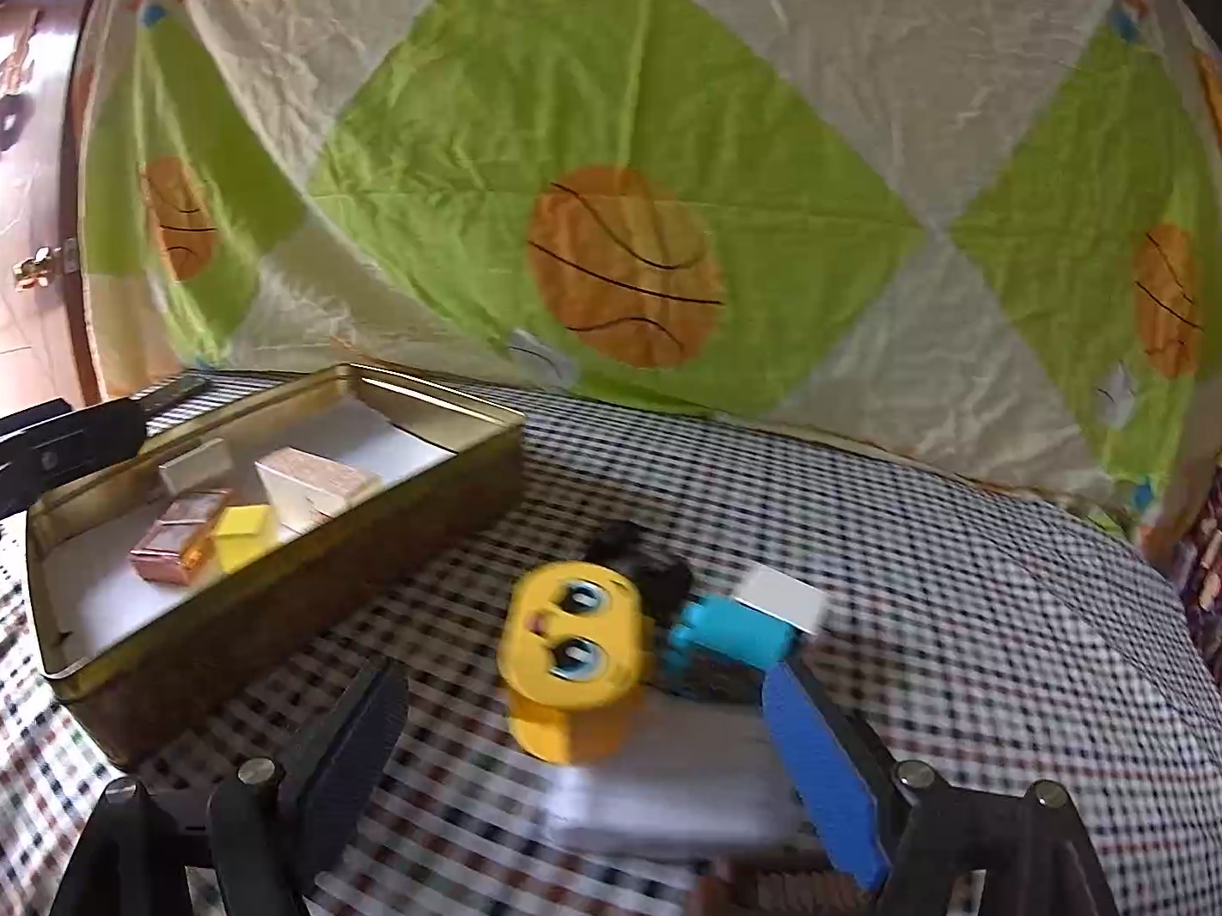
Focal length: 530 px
Which half, bottom or top, does the checked cloth at pixel [1009, 647] occupy after the frame is given a three-quarter turn clockwise? Top
If the toy started tipping sideways toward the yellow block at pixel [245, 530], which side of the toy, right or left as the camera sees it, would need a brace? Left
Leave the rightmost of the two items and take the other. Which one gets taken, the toy or the yellow block at pixel [245, 530]? The yellow block
For the part of the checked cloth at pixel [1009, 647] to be kept by the crop, which half of the frame should be trimmed off, left or right? Left
